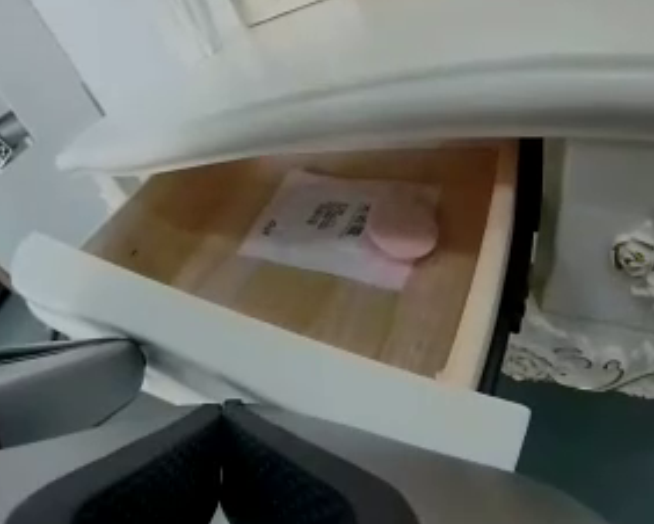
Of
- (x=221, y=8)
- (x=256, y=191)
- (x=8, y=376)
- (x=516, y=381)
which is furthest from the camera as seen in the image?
(x=221, y=8)

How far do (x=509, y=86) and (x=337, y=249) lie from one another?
0.170 meters

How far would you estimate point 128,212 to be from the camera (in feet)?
0.945

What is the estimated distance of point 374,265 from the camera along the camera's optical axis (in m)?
0.246

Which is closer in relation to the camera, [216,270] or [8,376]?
[8,376]

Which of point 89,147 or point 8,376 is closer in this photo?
point 8,376

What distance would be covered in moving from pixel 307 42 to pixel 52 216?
3.449 ft

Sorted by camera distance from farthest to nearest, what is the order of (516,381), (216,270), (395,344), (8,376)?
1. (216,270)
2. (516,381)
3. (395,344)
4. (8,376)

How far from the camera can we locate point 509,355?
0.241m

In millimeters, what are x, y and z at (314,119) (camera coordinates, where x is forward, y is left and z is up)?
(152, 4, 64)

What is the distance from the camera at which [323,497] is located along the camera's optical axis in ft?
0.230

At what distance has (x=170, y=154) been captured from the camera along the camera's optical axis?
204mm

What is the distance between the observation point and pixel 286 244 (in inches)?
11.18

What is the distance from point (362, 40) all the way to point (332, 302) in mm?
166

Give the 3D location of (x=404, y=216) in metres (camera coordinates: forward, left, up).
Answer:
(0.259, -0.057, 0.032)

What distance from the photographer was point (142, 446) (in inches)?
2.82

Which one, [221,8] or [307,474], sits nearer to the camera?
[307,474]

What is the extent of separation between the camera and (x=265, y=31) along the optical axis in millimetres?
344

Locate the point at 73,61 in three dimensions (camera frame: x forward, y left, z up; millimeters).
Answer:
(778, 752, 626)

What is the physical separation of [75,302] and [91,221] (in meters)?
1.078

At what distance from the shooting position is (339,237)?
271 millimetres

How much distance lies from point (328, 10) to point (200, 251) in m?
0.273

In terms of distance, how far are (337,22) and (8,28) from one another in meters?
1.071
